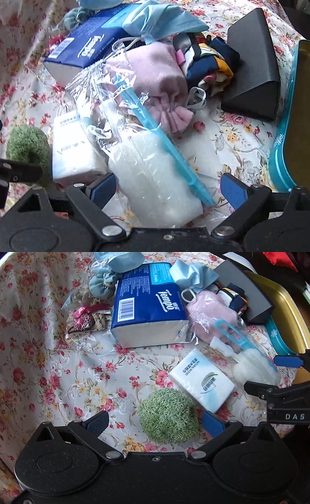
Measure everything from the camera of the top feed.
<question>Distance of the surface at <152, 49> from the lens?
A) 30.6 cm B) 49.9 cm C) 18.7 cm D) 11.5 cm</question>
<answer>C</answer>
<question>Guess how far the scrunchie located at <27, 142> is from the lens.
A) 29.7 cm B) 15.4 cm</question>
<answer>B</answer>
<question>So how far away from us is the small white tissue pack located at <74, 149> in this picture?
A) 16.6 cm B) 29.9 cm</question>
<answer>A</answer>
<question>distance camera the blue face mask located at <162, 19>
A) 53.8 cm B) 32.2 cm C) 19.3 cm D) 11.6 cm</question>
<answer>C</answer>
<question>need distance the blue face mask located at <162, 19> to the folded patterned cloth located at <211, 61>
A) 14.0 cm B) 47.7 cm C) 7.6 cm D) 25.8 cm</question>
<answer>C</answer>
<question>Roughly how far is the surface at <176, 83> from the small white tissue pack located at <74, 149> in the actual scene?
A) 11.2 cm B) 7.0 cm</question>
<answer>A</answer>
